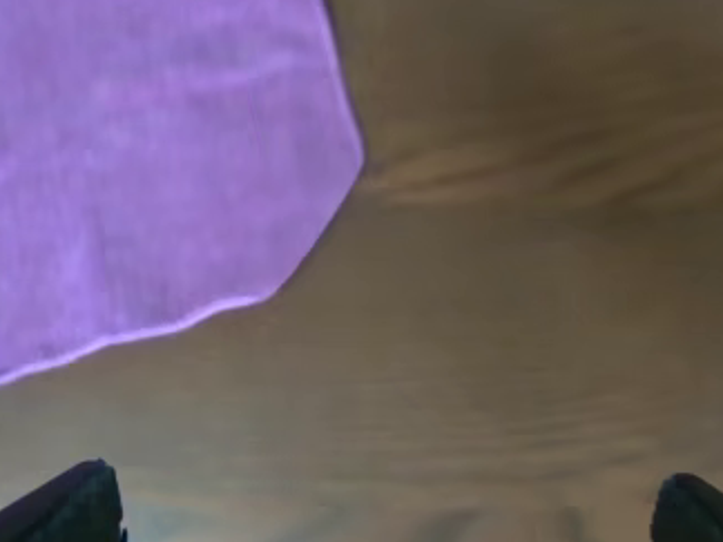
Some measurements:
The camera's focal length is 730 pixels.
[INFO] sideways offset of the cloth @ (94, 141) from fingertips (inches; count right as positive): -7
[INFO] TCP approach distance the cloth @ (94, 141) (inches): 14
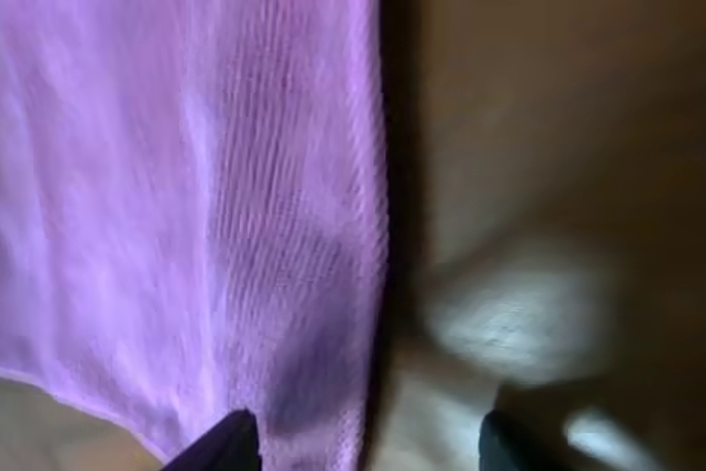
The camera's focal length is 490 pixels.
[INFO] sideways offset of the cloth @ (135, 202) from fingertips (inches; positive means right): -3
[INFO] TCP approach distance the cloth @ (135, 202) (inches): 3
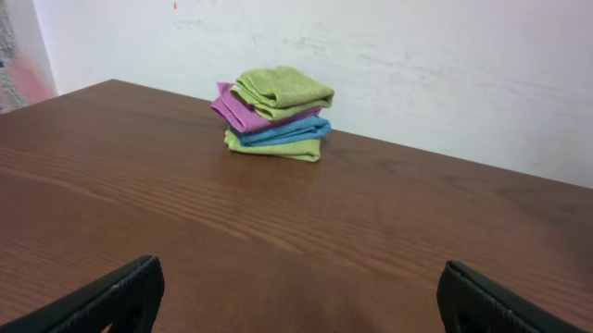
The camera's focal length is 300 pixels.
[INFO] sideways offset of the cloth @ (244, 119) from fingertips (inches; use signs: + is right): -3
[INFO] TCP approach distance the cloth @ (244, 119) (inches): 14
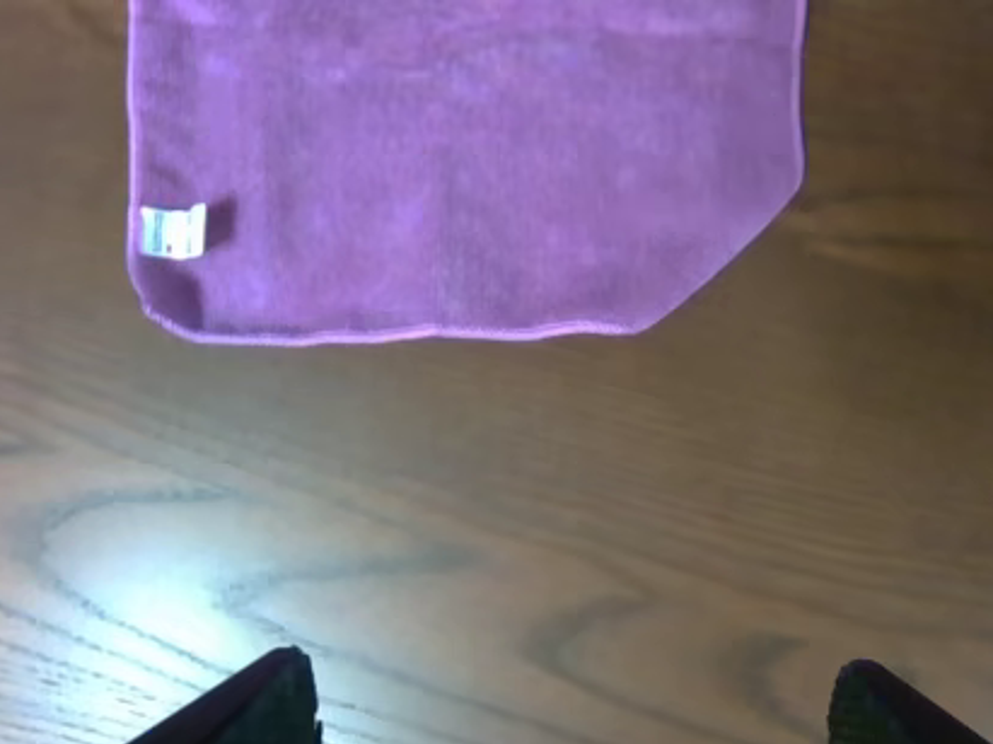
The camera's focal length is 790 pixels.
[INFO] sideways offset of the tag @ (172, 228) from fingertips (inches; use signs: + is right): -7
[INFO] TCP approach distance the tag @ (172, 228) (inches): 11
